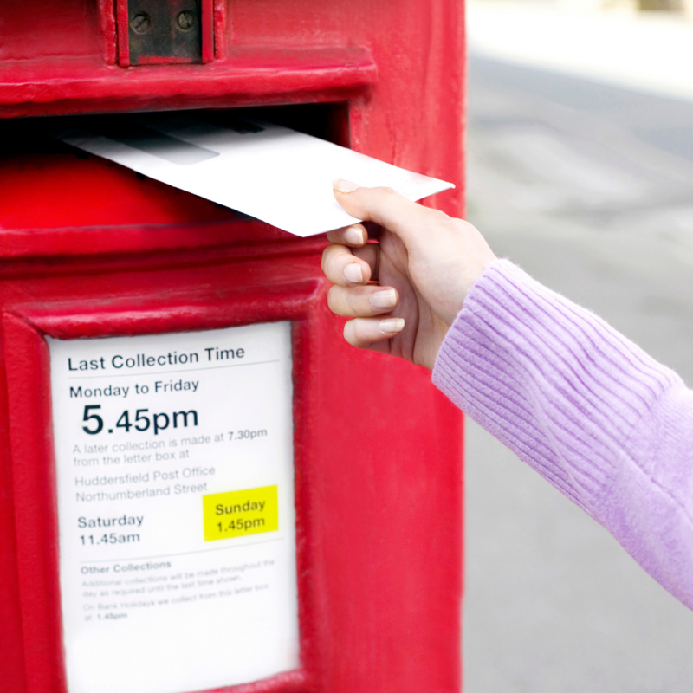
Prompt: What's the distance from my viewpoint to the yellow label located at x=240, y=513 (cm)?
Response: 86.1 cm

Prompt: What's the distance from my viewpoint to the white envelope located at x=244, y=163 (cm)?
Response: 79.8 cm

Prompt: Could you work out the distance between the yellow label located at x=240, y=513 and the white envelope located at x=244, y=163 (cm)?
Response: 21.1 cm

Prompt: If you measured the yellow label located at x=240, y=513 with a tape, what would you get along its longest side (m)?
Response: 0.045 m

